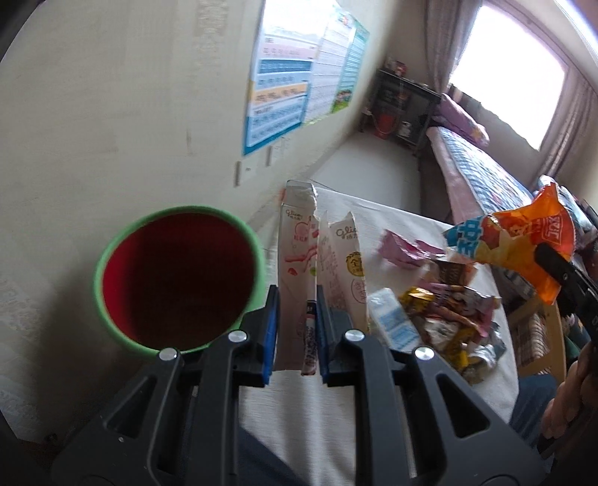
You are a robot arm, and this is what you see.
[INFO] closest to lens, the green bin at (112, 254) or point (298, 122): the green bin at (112, 254)
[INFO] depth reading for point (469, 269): 33.2 centimeters
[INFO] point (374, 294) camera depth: 28.3 centimeters
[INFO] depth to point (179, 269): 40.7 centimeters
